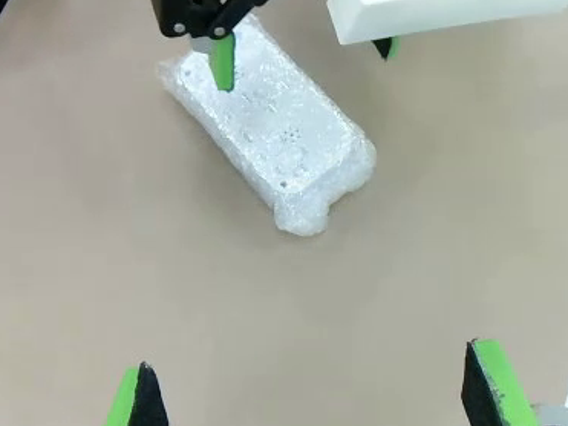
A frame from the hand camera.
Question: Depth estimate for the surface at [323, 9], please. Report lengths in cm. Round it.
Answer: Its depth is about 46 centimetres.

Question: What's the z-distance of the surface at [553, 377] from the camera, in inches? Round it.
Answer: Somewhere near 15 inches.

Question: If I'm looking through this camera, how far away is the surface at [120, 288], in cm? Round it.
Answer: The camera is 42 centimetres from the surface at [120, 288].

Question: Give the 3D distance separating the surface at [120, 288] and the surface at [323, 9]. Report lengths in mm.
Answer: Looks like 288 millimetres.

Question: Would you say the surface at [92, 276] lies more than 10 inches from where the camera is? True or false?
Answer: True

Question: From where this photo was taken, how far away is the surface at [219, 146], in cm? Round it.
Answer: I'd say 40 centimetres.

